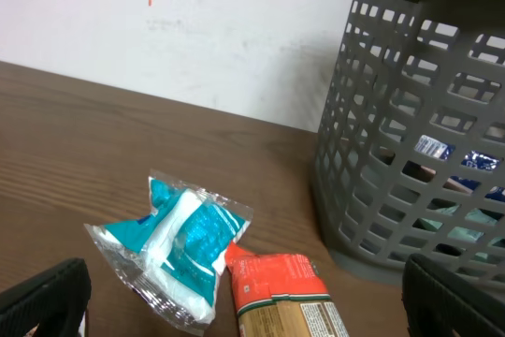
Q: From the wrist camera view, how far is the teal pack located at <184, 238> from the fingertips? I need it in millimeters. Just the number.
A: 165
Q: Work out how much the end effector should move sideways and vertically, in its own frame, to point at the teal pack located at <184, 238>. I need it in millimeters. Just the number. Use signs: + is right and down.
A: (-40, 91)
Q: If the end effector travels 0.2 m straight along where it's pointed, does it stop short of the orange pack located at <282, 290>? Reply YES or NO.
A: NO
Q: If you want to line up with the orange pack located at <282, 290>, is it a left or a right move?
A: right
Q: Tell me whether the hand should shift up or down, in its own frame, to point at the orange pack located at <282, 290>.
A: down
